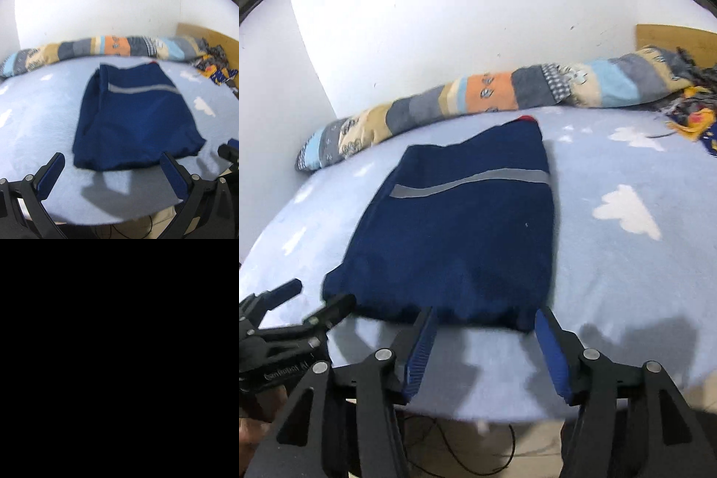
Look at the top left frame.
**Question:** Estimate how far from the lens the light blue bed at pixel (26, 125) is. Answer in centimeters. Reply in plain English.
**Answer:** The light blue bed at pixel (26, 125) sits 25.0 centimeters from the camera.

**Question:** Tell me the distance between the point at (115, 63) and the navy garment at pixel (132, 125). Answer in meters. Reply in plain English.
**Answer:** Measured in 3D, the distance from the point at (115, 63) to the navy garment at pixel (132, 125) is 0.440 meters.

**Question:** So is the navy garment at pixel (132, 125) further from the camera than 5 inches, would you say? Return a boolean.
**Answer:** true

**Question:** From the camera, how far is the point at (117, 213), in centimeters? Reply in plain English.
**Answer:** Relative to the camera, the point at (117, 213) sits at a depth of 13.8 centimeters.

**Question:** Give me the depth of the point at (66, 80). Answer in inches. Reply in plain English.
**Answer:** The point at (66, 80) has a depth from the camera of 16.8 inches.

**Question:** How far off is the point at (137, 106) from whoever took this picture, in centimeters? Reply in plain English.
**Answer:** The camera sees the point at (137, 106) at a depth of 27.8 centimeters.

